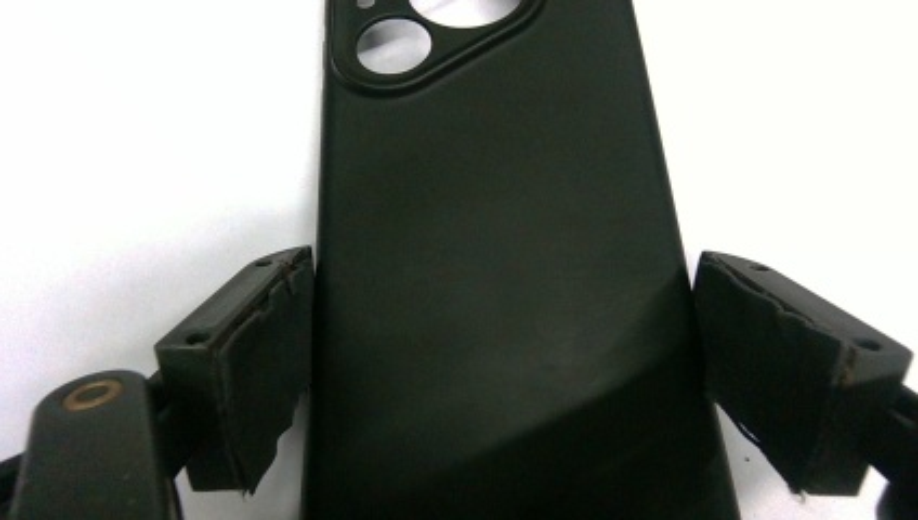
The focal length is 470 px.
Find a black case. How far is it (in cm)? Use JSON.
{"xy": [512, 406], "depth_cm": 8.4}
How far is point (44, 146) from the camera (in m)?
0.129
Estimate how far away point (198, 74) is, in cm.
13.7
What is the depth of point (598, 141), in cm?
9.9
